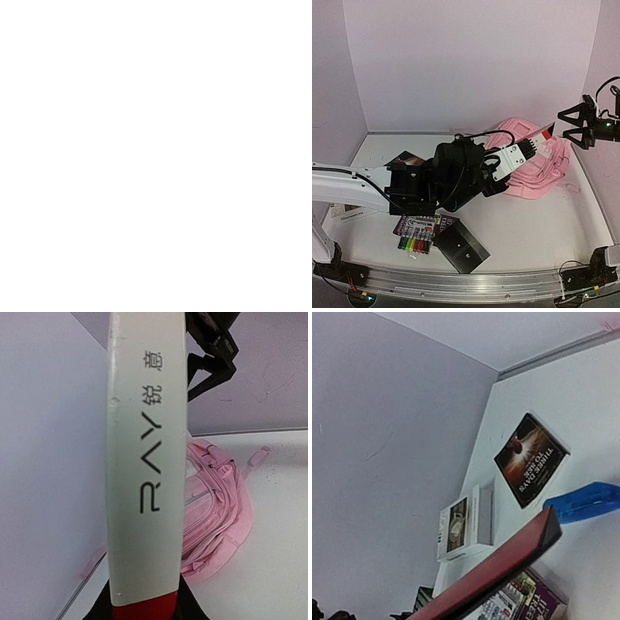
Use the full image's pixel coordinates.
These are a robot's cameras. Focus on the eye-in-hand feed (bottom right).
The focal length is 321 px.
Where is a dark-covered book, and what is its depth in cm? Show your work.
Pixel: (530, 458)
Opposite edges: (509, 486), (548, 431)
Size in pixels = √((548 - 509)² + (486 - 431)²) = 67 px
Actual size ≈ 15.0 cm
Depth = focal length · actual size / size in pixels = 321 · 15.0 / 67 = 71.9 cm
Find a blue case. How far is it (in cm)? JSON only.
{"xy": [586, 500], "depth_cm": 47.2}
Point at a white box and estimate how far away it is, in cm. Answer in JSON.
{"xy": [467, 523], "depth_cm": 78.3}
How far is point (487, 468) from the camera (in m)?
0.872
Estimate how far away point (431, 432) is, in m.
0.941
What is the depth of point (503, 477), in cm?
78.8
